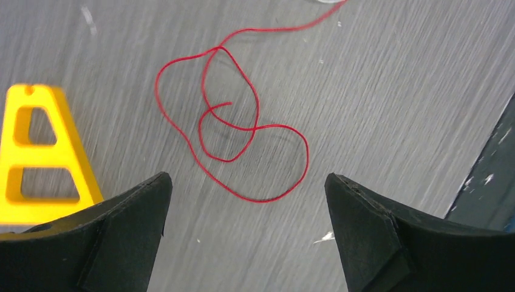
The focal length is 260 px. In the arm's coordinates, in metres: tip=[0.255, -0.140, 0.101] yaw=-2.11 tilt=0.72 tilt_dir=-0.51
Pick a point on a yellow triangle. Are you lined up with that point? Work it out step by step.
Yellow triangle: at (23, 154)
Where the gripper would land if lowered straight down: (255, 150)
Offset right in the picture ~ -0.200 m
Offset up in the picture ~ -0.001 m
Picture right, in the arm's axes = (cos(yaw), sin(yaw)) = (cos(-2.11), sin(-2.11)) = (-0.513, -0.858)
Picture up, in the arm's axes = (-sin(yaw), cos(yaw)) = (0.858, -0.513)
Move = offset right * picture right + offset up * picture up = -0.200 * (-0.513, -0.858) + (-0.001) * (0.858, -0.513) = (0.102, 0.172) m
New position = tip + move = (0.255, -0.140) + (0.102, 0.172) = (0.357, 0.032) m
Length of the move = sqrt(0.102**2 + 0.172**2) = 0.200 m
Lined up (within 0.02 m)? 0.200 >= 0.02, so no
